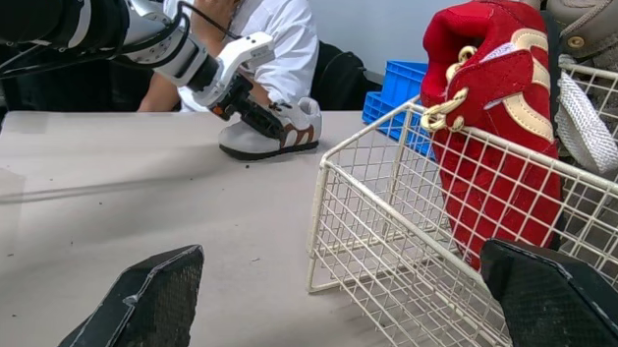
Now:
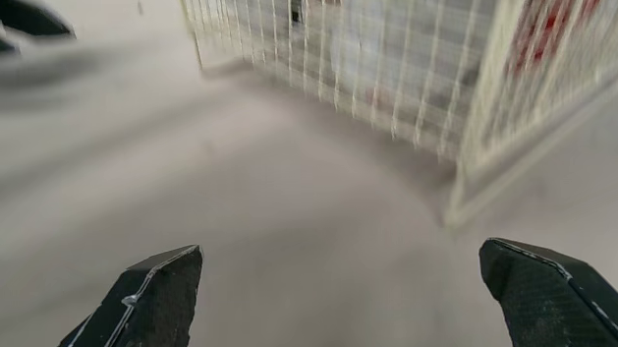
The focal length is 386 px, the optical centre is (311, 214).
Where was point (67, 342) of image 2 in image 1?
on the gripper
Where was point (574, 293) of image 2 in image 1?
on the gripper
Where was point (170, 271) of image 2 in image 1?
on the gripper
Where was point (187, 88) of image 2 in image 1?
[287, 300]
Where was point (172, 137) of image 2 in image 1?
out of view
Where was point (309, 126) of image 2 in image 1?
out of view
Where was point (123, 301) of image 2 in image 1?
on the gripper
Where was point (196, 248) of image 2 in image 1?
on the gripper
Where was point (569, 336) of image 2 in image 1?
on the gripper
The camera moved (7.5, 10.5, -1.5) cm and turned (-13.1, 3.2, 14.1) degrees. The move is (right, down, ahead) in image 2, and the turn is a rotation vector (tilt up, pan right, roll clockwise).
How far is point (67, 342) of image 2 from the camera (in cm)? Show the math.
In image 1: it moves with the camera, so can't triangulate
Depth ≈ 6.1 cm
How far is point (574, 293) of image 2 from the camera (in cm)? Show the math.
In image 1: it moves with the camera, so can't triangulate
Depth ≈ 6.8 cm
